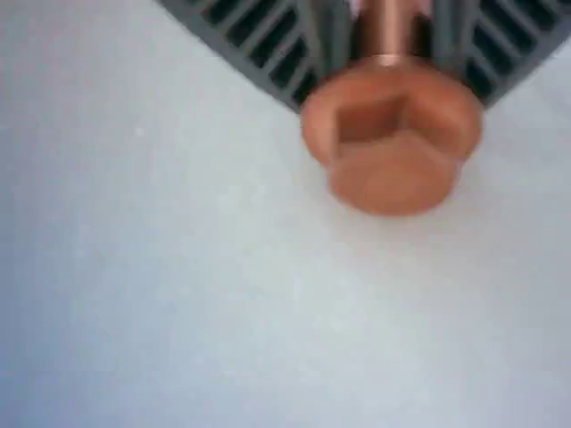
Give me the range from the camera to the spot at <568, 274>. Use m. A rough figure will do. Digits only.
Answer:
0.15
